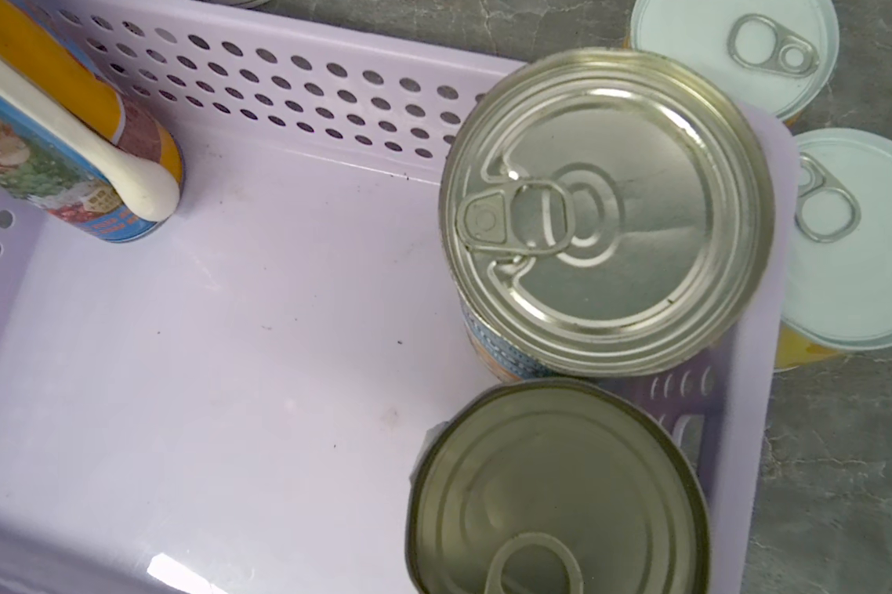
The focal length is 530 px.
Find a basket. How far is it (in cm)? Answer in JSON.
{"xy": [123, 422], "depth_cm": 25.4}
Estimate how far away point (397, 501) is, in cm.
23.6
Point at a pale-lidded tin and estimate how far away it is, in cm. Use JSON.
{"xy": [603, 187], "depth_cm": 13.9}
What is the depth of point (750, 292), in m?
0.13
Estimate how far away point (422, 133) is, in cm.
21.5
